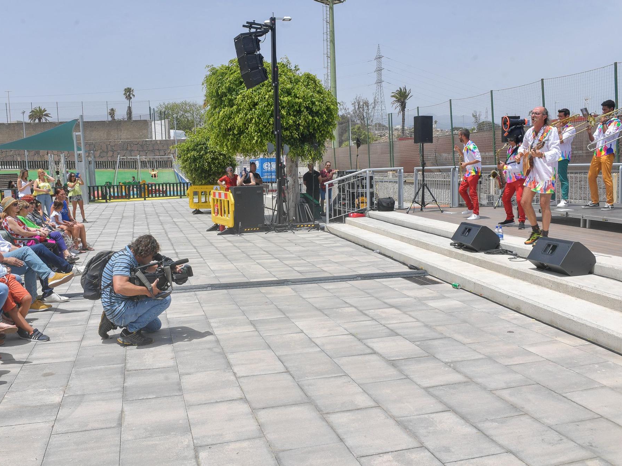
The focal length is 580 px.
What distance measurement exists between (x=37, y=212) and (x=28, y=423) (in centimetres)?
632

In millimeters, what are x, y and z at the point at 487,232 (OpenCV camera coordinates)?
(2360, -12, 7815)

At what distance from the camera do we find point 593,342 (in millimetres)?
4916

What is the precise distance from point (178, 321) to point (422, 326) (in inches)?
96.5

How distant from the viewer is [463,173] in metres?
10.6

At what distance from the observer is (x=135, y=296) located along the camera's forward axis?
16.7 feet

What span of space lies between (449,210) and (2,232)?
893 cm

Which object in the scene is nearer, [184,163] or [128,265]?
[128,265]

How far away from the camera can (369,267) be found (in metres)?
8.72

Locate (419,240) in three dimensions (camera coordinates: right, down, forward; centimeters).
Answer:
(176, 12, 947)

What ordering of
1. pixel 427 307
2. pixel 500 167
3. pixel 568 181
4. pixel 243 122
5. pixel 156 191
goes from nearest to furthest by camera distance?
pixel 427 307, pixel 500 167, pixel 568 181, pixel 243 122, pixel 156 191

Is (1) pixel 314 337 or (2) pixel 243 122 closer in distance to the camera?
(1) pixel 314 337

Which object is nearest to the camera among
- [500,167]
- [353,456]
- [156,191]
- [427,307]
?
[353,456]

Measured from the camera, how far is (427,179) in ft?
51.2

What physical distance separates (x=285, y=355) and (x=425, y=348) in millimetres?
1185

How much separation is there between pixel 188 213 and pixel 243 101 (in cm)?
618

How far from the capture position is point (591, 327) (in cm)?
493

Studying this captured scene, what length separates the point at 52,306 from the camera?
21.8ft

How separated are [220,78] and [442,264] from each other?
880 centimetres

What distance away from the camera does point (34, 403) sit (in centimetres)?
390

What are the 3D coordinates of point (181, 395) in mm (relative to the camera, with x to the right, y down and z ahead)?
(-905, 1132, 4015)

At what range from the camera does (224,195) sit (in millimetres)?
13682
